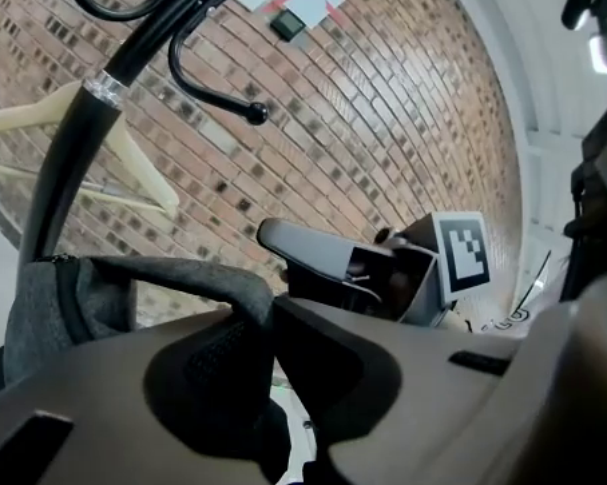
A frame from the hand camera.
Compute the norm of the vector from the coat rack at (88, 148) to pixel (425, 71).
1.101 m
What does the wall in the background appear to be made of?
The wall appears to be made of bricks joined with mortar.
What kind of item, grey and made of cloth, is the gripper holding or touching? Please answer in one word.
Strap
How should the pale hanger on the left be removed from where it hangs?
It should be gripped firmly and lifted gently until its hook is clear of the support, without pulling on the stand.
